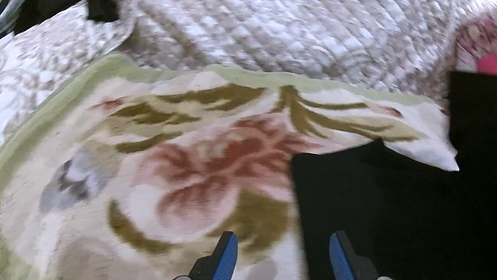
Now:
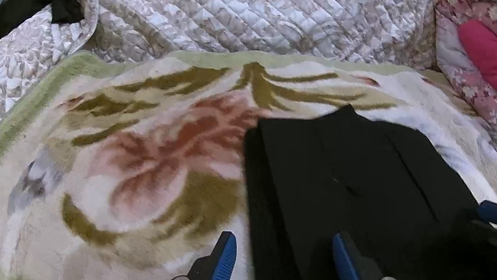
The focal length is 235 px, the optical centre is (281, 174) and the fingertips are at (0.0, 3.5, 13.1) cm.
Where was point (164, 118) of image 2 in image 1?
[206, 133]
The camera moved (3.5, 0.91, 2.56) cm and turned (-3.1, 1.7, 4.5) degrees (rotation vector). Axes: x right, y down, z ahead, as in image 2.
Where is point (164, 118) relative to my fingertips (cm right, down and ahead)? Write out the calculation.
Same point in image 1: (206, 133)
Lens distortion: too large to triangulate
Estimated depth: about 25.9 cm
Right of the camera: about -14.6 cm
Down from the camera: about -7.1 cm
Offset = (right, down, depth) - fingertips = (-14.6, -7.1, 25.9) - (0.0, 3.5, 13.1) = (-14.6, -10.6, 12.8) cm
Between the fingers? no
